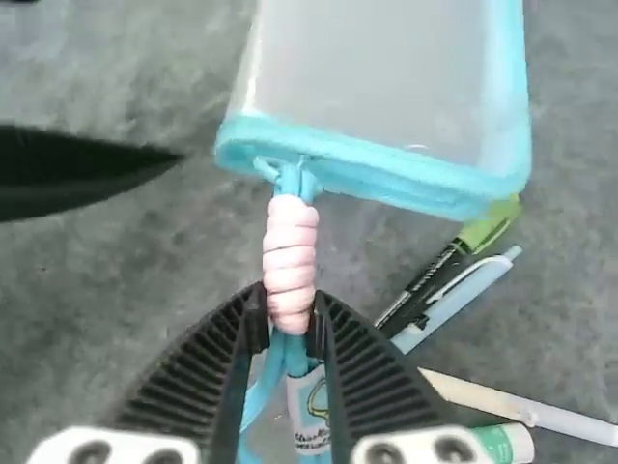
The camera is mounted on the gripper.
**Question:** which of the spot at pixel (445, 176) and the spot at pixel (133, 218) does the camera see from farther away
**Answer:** the spot at pixel (133, 218)

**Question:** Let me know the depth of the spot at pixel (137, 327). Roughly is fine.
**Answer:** 22 centimeters

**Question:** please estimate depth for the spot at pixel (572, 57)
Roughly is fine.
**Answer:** 26 centimeters

